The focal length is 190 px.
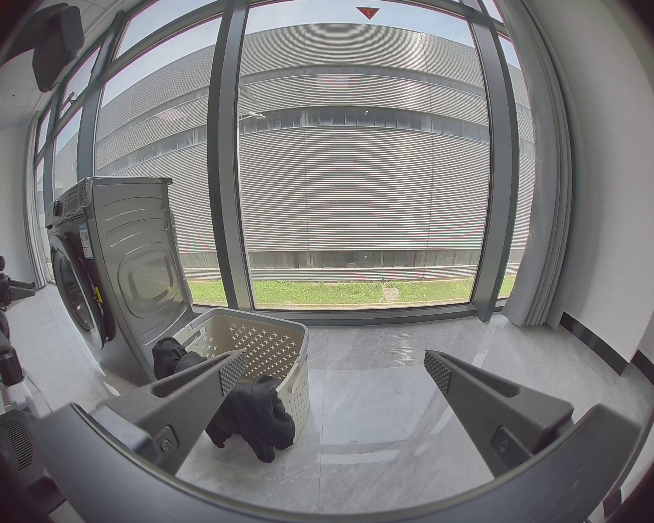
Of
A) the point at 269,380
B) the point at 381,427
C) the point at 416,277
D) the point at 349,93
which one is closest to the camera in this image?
the point at 269,380

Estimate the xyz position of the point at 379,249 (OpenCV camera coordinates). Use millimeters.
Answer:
(279, -65, 1000)

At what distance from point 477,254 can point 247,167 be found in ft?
4.650

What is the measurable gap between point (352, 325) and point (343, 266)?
345mm

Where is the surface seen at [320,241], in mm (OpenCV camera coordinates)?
(-33, -105, 993)

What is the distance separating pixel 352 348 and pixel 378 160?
93.6 centimetres

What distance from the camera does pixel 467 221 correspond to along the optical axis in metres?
0.935

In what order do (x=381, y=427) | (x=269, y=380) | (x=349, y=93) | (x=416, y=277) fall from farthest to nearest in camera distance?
(x=416, y=277), (x=349, y=93), (x=381, y=427), (x=269, y=380)

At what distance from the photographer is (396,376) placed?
70.6 centimetres

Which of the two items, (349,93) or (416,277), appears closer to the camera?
(349,93)

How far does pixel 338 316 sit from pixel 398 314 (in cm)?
35.3

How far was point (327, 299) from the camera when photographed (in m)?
1.106

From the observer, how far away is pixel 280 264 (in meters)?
1.042

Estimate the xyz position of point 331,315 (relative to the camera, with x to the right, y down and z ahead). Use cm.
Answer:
(2.5, 31.4, 110.1)

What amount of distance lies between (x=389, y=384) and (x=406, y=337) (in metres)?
0.332

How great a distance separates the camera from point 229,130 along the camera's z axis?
758mm

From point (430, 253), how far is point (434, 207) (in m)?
0.259

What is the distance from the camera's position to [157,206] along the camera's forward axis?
59.4cm

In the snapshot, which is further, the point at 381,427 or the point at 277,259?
the point at 277,259

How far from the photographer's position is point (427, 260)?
1017mm

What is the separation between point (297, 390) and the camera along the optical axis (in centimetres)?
43.4

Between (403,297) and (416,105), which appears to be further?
(403,297)

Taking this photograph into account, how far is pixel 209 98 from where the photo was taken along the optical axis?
623mm
